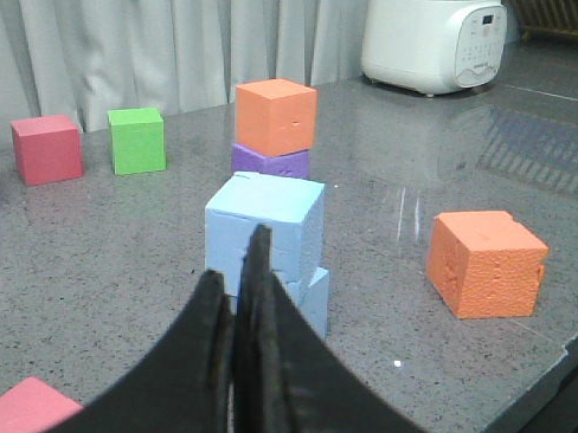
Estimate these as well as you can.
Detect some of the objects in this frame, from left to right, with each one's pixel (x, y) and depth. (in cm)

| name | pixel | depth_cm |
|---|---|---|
| pink cube | [47, 148] | 64.2 |
| green cube | [137, 135] | 67.3 |
| orange cube | [274, 117] | 56.2 |
| light blue cube | [293, 208] | 34.5 |
| purple cube | [294, 165] | 60.3 |
| orange cube | [483, 264] | 42.4 |

